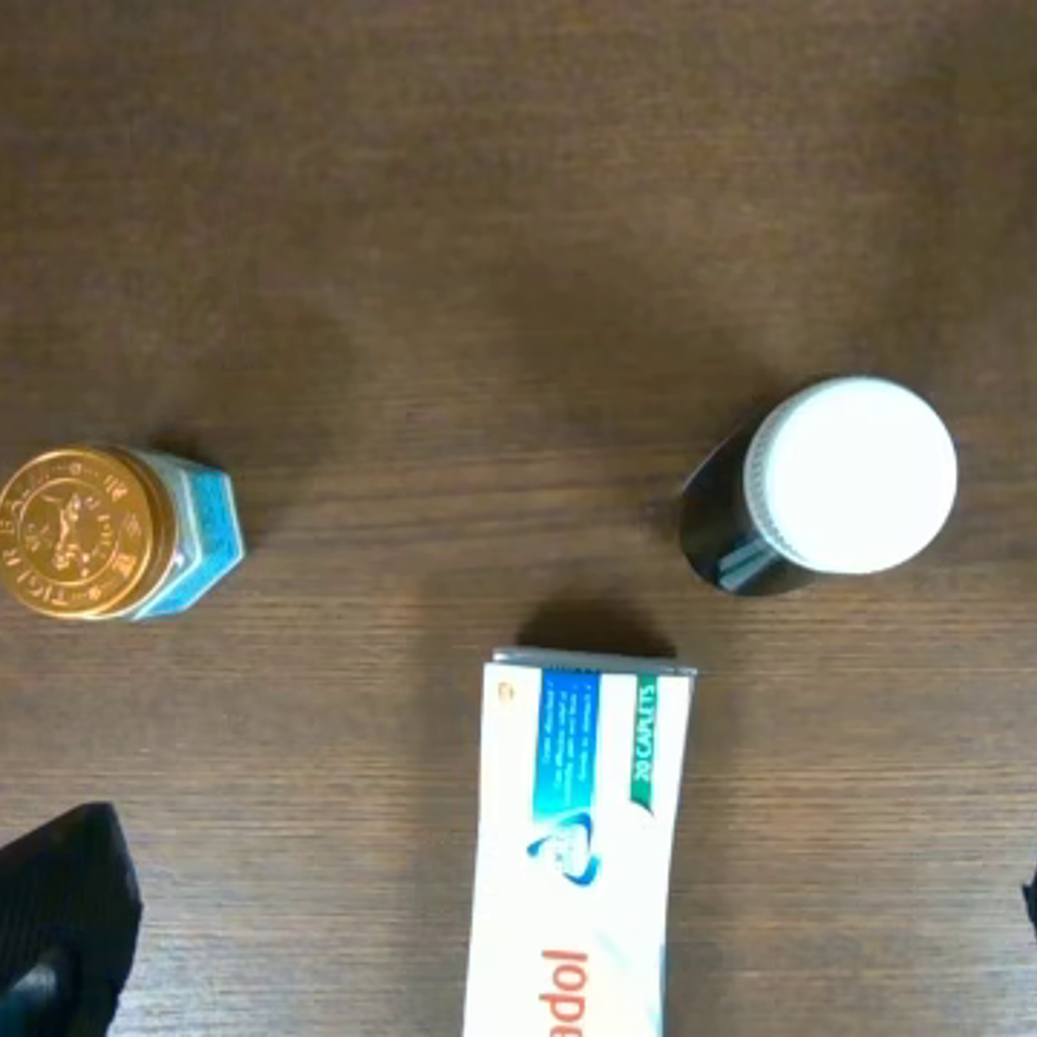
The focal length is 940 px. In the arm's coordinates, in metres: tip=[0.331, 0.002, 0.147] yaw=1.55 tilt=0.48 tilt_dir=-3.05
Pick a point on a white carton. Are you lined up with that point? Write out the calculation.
White carton: pixel (580, 710)
Spot straight below the gripper: (619, 677)
Offset right in the image ≈ -0.010 m
Offset up in the image ≈ -0.008 m
Image right, in the arm's axes = (cos(yaw), sin(yaw)) = (cos(1.55), sin(1.55)) = (0.021, 1.000)
Image up, in the arm's axes = (-sin(yaw), cos(yaw)) = (-1.000, 0.021)
Move = offset right × image right + offset up × image up = -0.010 × (0.021, 1.000) + (-0.008) × (-1.000, 0.021) = (0.008, -0.010) m
New position = tip + move = (0.331, 0.002) + (0.008, -0.010) = (0.339, -0.008) m
Distance to move = √(0.008² + (-0.010)²) = 0.013 m
Lined up (within 0.02 m)? 0.013 < 0.02, so yes
